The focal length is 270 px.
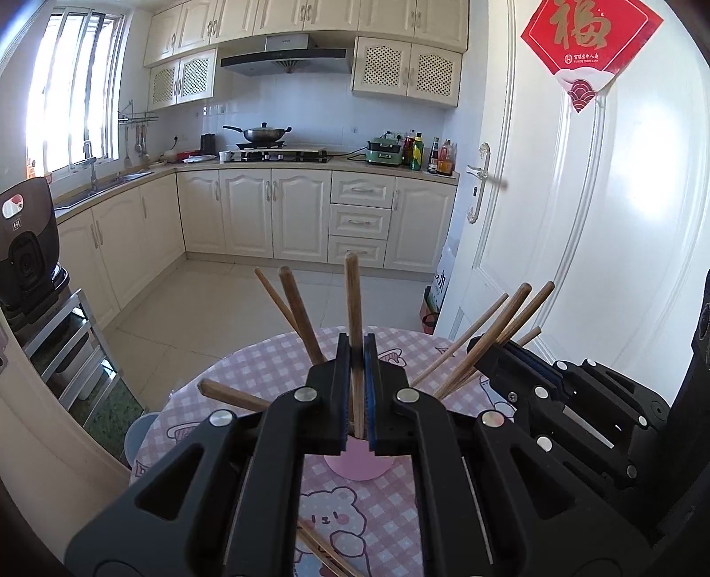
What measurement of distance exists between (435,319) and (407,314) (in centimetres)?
48.5

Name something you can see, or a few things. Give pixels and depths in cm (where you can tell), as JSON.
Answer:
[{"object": "pink checked cloth", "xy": [377, 511]}, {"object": "pink holder", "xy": [359, 464], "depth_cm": 19.7}, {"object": "upright wooden chopstick", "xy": [353, 298]}]

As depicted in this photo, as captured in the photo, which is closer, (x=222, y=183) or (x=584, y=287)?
(x=584, y=287)

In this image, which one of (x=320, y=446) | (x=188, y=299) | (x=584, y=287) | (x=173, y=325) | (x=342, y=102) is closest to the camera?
(x=320, y=446)

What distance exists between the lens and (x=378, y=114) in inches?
73.08

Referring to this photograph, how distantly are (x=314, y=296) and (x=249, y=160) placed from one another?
104.2 cm

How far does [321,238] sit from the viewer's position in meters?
1.840

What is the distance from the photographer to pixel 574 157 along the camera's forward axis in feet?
1.171

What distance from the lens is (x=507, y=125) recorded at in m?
0.560

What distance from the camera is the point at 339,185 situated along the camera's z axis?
165.3 cm

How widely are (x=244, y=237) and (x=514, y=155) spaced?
1.778m

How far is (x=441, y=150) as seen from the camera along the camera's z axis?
1.631 metres

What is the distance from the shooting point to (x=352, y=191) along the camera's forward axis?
1.673m

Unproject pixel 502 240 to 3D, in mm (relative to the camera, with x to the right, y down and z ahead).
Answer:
(375, -86, 638)

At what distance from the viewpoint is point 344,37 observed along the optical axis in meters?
1.360

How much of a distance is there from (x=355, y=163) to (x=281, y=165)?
497mm

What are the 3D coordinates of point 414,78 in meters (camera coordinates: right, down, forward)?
(0.385, -1.326, 1.491)

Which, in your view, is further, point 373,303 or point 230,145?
point 230,145
